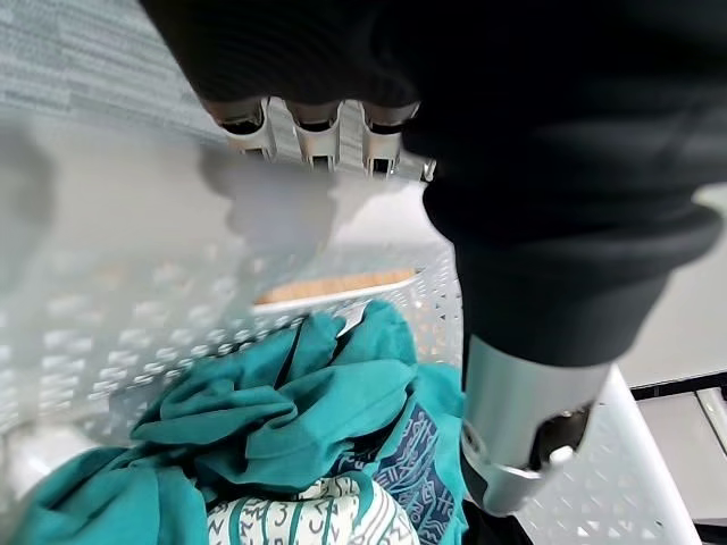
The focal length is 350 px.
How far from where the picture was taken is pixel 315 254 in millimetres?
105

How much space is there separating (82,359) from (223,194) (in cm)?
6.2

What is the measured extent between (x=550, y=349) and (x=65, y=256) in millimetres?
86

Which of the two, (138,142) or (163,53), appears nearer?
(138,142)

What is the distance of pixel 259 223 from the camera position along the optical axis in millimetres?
84

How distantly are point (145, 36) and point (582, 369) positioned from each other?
3.470ft

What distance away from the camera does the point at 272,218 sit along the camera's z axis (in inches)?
3.39

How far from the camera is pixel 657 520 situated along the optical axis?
0.626 feet

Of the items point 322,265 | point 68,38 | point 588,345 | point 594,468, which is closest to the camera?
point 588,345

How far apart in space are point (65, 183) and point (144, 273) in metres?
0.021

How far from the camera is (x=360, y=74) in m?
0.068

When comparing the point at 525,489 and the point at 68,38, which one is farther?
the point at 68,38

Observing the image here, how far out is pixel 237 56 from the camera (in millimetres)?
69

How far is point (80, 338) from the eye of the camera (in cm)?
8.4

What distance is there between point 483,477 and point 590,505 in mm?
179

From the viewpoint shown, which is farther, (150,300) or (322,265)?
(322,265)

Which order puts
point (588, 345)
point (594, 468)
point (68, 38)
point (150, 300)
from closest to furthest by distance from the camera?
point (588, 345), point (150, 300), point (594, 468), point (68, 38)

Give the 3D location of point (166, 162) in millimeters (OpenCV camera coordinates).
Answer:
(-39, -25, 68)

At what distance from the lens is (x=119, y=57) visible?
709mm

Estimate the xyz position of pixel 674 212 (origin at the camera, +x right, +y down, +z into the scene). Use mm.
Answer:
(42, -11, 49)

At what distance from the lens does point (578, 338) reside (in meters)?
0.061

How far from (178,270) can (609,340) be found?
0.086 m

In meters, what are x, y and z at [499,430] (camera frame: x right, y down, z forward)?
(0.028, 0.030, 0.078)
